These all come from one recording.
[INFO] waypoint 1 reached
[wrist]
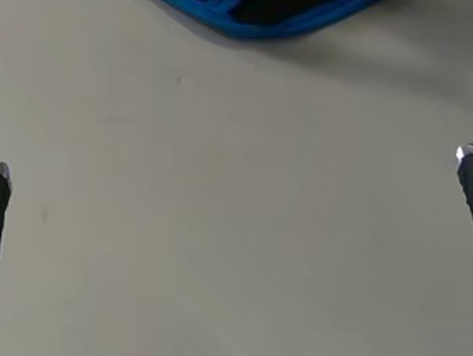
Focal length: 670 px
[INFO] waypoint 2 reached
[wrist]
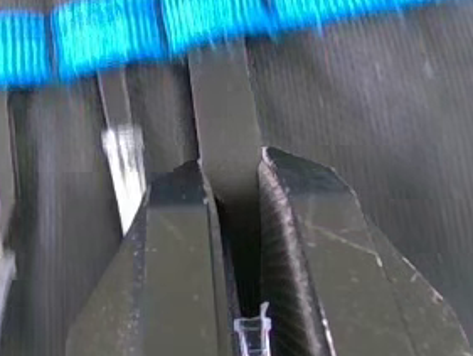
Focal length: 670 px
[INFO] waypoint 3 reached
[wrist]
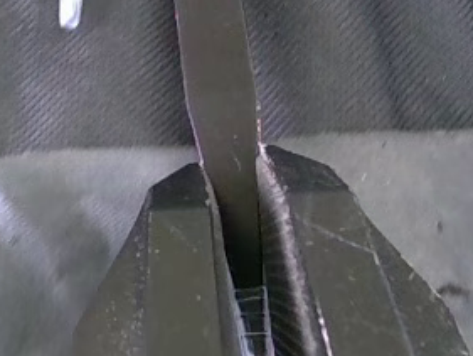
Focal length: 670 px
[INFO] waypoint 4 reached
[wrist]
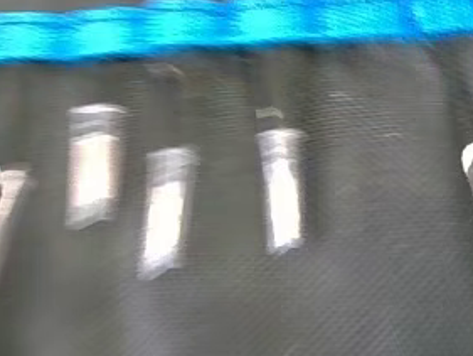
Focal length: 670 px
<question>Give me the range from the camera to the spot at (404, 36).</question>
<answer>~6.2 in</answer>
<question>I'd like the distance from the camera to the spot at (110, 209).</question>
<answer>~5.8 in</answer>
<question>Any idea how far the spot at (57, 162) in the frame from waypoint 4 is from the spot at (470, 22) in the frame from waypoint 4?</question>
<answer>~4.0 in</answer>
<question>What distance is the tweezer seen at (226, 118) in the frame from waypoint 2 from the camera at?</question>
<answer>~4.1 in</answer>
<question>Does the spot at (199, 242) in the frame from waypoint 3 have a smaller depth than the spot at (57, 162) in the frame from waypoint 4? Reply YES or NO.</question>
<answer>YES</answer>
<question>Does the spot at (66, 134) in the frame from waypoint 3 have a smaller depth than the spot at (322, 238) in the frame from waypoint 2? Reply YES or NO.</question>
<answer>NO</answer>
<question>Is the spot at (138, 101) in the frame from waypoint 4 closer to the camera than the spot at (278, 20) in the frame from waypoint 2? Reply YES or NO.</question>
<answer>NO</answer>
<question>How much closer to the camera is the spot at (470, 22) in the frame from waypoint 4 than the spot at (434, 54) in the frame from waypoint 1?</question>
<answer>4.7 in</answer>
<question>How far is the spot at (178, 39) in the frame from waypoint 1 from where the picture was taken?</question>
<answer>~10.3 in</answer>
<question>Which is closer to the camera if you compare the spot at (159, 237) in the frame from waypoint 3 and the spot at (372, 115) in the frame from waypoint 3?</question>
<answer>the spot at (159, 237) in the frame from waypoint 3</answer>
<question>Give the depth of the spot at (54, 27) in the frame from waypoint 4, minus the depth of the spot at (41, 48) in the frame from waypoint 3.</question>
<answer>1.9 in</answer>
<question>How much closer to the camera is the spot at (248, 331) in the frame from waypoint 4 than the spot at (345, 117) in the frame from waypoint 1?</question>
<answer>4.0 in</answer>
